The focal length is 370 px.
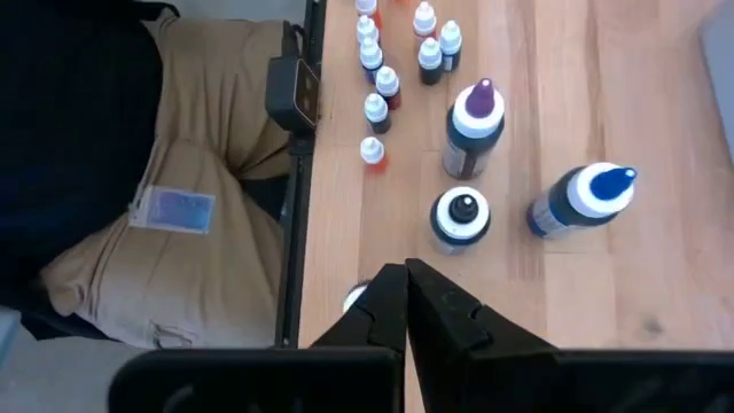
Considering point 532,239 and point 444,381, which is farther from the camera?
point 532,239

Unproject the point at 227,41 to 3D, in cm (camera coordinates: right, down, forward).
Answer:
(-23.2, -27.3, 60.6)

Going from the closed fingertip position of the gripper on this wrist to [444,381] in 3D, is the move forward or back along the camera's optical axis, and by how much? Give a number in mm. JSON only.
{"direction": "back", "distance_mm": 40}

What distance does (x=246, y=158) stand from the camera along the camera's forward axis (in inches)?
25.25

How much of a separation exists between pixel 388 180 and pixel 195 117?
1.340ft

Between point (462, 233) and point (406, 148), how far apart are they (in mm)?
131

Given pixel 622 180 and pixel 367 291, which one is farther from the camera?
pixel 622 180

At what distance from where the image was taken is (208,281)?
51.5cm

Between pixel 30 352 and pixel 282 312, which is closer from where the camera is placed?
pixel 282 312

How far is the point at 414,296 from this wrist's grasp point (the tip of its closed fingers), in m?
0.022

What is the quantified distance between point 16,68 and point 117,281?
28.2 cm

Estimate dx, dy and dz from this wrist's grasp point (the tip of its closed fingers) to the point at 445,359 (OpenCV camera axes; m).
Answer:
(0.004, 0.009, -0.041)

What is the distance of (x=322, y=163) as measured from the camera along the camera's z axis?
12.43 inches

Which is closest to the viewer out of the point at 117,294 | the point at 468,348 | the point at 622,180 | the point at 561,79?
the point at 468,348

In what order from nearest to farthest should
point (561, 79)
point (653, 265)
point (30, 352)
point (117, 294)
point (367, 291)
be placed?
1. point (367, 291)
2. point (653, 265)
3. point (561, 79)
4. point (117, 294)
5. point (30, 352)

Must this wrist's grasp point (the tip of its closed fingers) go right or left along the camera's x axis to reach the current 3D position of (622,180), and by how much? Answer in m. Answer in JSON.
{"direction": "right", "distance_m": 0.108}

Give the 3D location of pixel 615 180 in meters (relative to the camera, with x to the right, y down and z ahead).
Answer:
(0.118, -0.013, 0.176)

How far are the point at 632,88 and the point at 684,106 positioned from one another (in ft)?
0.124

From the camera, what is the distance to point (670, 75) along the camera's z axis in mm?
286

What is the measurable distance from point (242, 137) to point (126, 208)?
20.0cm

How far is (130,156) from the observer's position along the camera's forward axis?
0.505 metres

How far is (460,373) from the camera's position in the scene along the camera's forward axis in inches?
2.40

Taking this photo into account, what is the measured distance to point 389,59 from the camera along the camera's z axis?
327 mm

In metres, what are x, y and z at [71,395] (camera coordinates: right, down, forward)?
(-0.831, 0.522, 1.029)

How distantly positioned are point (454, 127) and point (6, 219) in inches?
20.21

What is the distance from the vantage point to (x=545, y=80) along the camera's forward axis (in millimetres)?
300

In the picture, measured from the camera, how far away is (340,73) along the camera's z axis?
0.331 metres
